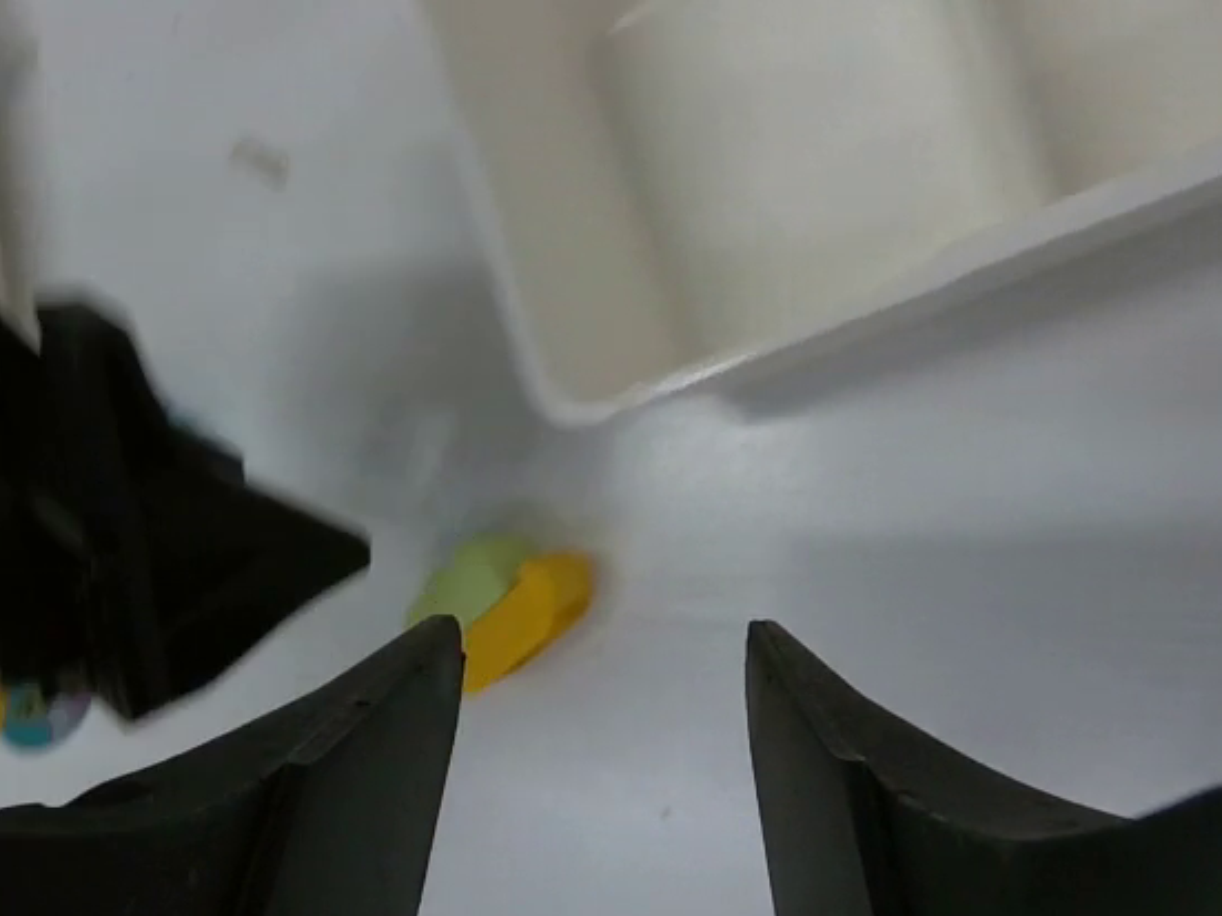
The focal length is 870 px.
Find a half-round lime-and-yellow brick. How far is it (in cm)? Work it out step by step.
Location: (513, 597)
Endpoints: (466, 547), (544, 646)
Size in the image = √((544 - 466)² + (646 - 547)²) = 126 px
Physical size ≈ 4.2 cm
Depth = focal length × physical size / size in the image = 870 × 4.2 / 126 = 29.0 cm
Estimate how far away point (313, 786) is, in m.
0.084
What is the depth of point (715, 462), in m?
0.287
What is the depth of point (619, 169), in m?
0.286
